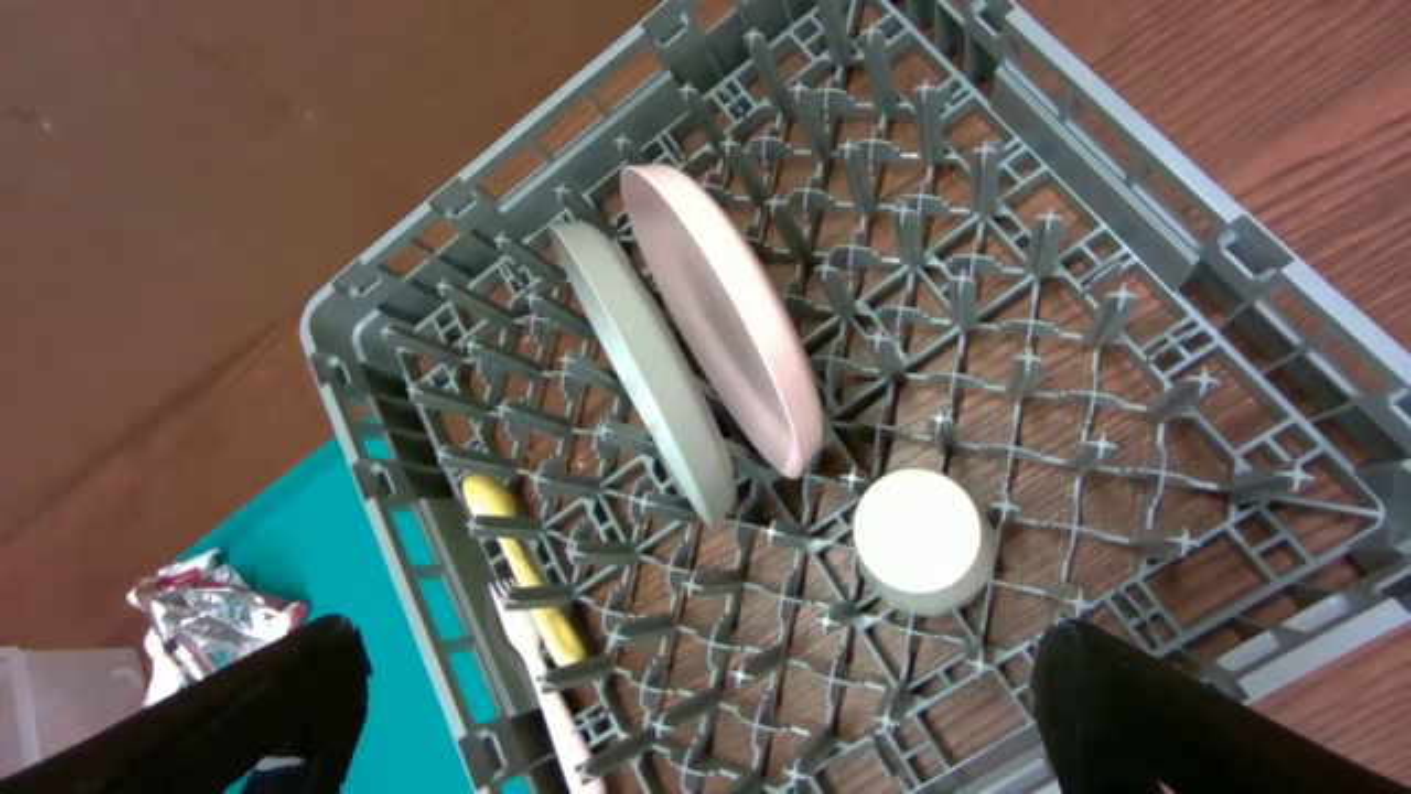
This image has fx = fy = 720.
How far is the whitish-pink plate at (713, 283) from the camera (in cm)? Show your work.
Real size ≈ 15.5 cm
Edges: (646, 165), (810, 457)
Size in pixels = √((810 − 646)² + (457 − 165)²) = 335 px
Distance = focal length × real size / size in pixels = 720 × 15.5 / 335 = 33.3 cm
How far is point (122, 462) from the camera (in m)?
0.709
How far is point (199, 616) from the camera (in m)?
0.555
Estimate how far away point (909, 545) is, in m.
0.330
